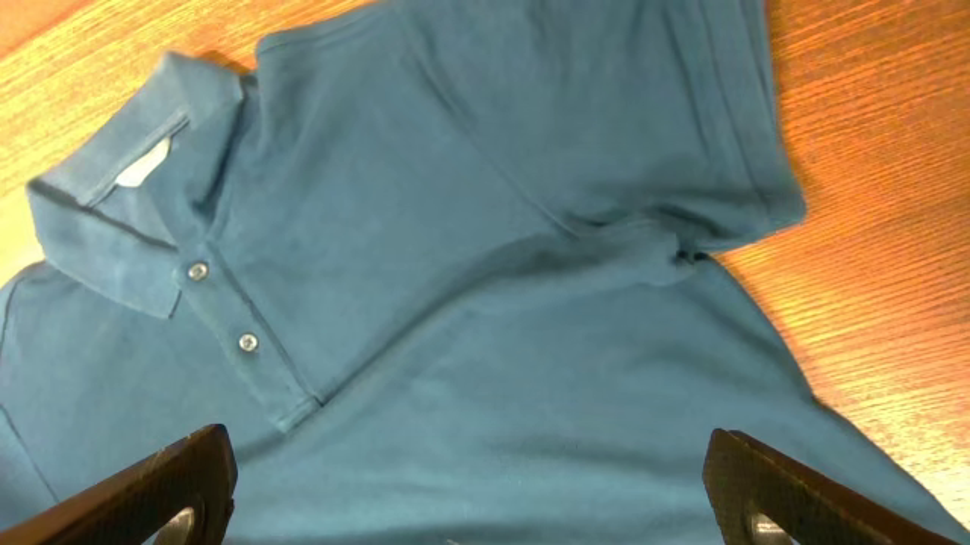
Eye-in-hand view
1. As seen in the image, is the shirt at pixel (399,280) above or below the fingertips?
Above.
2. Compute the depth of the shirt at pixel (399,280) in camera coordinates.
Approximately 12.1 in.
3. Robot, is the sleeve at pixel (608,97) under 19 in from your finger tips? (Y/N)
Y.
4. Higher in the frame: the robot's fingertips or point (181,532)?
The robot's fingertips.
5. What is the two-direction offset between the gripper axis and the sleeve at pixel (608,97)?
2.8 in to the right; 1.8 in up.
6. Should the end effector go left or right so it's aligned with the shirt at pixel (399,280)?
Left.
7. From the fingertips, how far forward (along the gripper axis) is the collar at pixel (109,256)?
Approximately 9.5 in.
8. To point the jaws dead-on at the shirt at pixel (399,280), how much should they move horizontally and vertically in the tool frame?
2.0 in to the left; 2.4 in down.
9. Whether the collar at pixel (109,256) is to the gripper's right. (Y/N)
N.
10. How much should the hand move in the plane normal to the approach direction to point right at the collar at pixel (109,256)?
10.3 in to the left; 2.4 in down.
